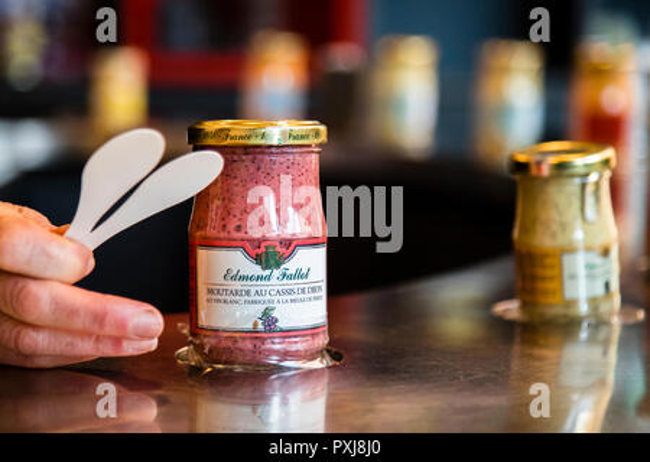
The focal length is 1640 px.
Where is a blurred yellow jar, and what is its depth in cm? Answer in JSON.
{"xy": [565, 233], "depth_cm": 67.4}
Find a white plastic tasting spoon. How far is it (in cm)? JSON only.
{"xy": [161, 192], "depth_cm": 57.4}
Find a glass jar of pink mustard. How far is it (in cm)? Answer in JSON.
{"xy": [260, 244], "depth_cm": 57.5}
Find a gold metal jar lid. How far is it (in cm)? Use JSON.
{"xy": [257, 133], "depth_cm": 57.4}
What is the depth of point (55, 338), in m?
0.57
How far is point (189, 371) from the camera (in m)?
0.59
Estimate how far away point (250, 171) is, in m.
0.58
